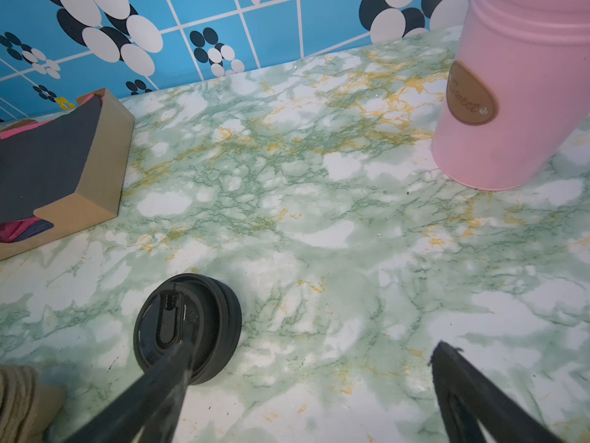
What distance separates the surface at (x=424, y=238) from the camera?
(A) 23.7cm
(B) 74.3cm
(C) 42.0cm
(A)

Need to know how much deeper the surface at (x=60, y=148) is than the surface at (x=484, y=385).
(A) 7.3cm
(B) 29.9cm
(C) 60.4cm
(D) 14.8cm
(B)

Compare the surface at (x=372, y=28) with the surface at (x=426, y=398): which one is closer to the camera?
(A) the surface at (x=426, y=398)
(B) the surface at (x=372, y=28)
(A)

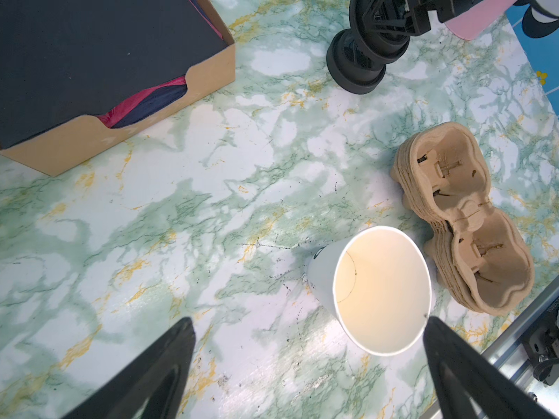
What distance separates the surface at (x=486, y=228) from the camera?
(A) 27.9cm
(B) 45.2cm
(A)

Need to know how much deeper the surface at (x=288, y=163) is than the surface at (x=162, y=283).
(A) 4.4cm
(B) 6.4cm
(A)

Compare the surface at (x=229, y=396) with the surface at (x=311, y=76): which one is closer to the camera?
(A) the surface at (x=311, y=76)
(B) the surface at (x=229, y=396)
(B)

